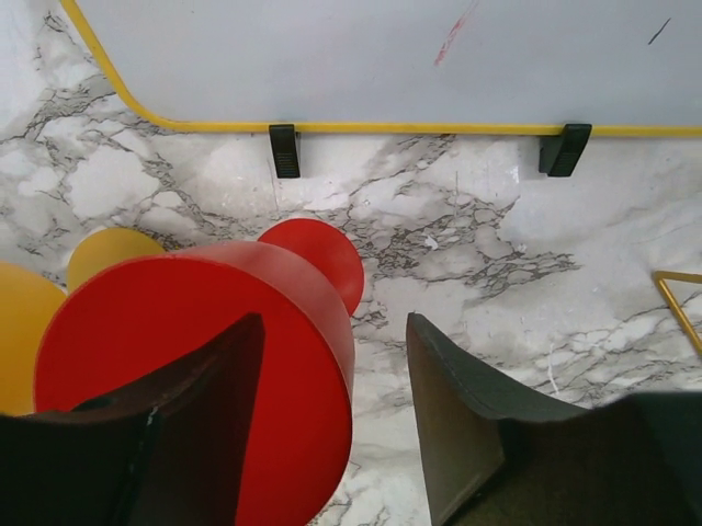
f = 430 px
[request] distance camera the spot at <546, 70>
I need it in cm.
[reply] 19.4 cm.
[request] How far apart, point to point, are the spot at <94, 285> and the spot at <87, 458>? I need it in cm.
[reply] 6.5 cm.
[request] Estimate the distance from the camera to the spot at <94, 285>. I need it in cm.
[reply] 10.3 cm.
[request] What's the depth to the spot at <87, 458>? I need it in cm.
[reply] 4.9 cm.
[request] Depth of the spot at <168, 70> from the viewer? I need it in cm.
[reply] 20.1 cm.
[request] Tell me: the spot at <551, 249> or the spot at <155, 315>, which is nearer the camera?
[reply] The spot at <155, 315>.
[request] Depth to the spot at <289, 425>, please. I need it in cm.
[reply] 11.2 cm.
